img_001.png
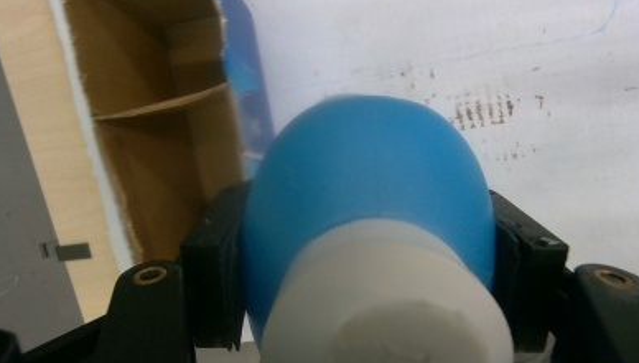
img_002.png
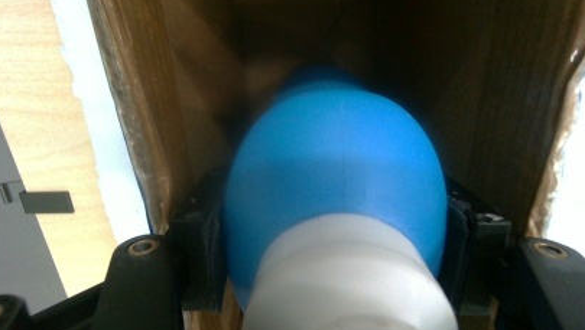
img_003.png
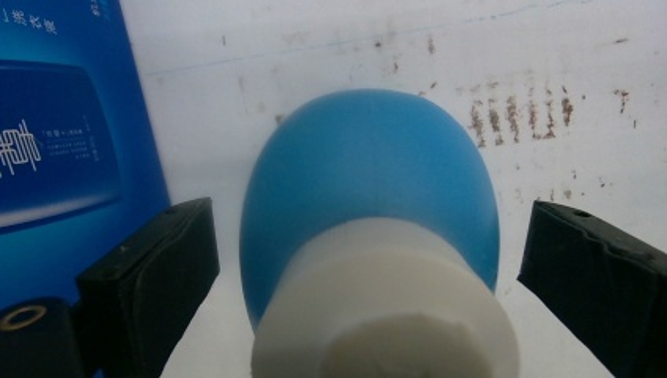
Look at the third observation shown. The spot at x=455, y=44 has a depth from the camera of 8.1 inches.
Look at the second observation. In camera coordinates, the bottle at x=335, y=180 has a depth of 2.7 inches.
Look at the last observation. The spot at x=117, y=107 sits 7.4 inches from the camera.
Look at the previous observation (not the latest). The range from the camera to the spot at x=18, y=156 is 10.3 inches.
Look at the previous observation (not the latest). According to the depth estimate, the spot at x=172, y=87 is 3.4 inches from the camera.
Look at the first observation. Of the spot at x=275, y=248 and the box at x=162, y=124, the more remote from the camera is the box at x=162, y=124.
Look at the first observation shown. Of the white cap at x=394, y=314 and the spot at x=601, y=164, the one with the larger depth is the spot at x=601, y=164.
